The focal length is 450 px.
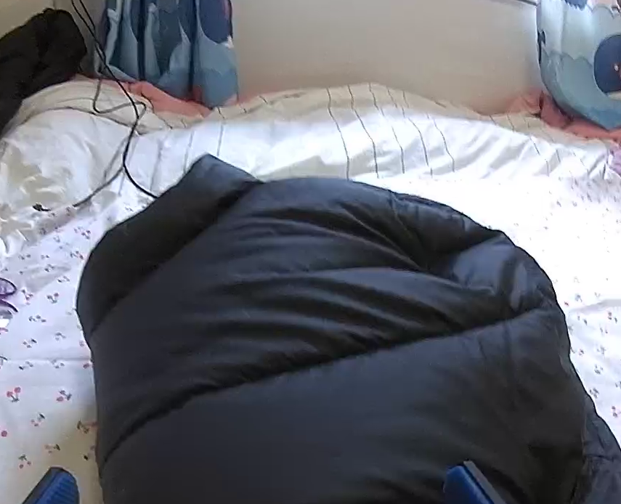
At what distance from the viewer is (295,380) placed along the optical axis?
0.161 meters

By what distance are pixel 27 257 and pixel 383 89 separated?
0.908m

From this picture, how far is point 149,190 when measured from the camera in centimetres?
70.6

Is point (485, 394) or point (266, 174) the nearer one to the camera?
point (485, 394)

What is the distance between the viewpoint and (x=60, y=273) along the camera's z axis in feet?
1.584

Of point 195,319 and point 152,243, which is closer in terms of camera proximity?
point 195,319

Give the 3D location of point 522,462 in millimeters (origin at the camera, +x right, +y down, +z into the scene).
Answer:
(85, 76, 145)

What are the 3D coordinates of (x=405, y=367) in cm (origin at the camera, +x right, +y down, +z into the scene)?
(3.8, 4.3, 16.7)

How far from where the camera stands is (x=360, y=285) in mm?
202

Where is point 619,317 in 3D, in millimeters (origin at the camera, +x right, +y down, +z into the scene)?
(372, 55, 439)

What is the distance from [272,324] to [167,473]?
0.242ft

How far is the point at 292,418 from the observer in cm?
14.5

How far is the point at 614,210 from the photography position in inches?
29.44

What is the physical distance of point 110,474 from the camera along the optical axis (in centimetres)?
14.7

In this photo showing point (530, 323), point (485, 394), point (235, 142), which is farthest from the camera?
point (235, 142)

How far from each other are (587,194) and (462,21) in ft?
2.094

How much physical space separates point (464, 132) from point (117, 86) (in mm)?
740

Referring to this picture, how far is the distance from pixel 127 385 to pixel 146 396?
0.70 inches

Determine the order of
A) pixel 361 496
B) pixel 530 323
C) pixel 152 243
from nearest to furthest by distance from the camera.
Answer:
1. pixel 361 496
2. pixel 530 323
3. pixel 152 243

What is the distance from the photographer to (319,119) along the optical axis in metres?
0.927

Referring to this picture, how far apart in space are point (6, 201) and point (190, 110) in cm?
48.4

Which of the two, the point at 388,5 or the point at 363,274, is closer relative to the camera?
the point at 363,274

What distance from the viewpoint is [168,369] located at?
17.3 cm
